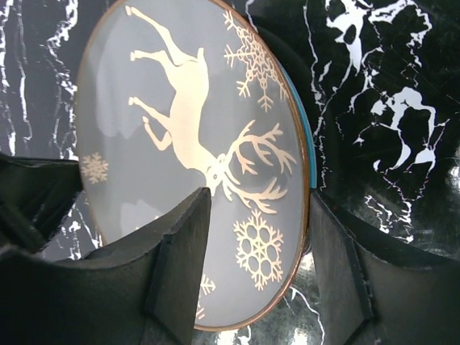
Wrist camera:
The lateral shift required before the jaws line up with the grey plate near [194, 114] is 0.040 m to the left.
The forward offset of the grey plate near [194, 114] from the gripper's fingertips along the approach axis is 0.068 m.
